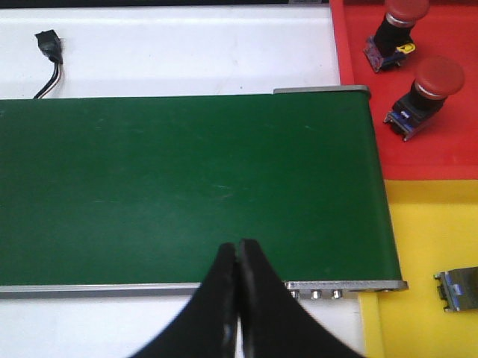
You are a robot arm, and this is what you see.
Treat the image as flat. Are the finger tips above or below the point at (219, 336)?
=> Above
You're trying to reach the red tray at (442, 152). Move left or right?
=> Right
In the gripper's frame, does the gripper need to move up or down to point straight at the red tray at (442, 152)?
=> Down
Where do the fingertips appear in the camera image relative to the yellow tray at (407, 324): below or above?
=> Above
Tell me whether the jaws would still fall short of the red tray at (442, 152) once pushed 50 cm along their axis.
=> No
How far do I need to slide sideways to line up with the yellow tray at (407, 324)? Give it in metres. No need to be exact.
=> 0.13 m to the right
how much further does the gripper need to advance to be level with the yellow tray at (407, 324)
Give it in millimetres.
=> 134 mm
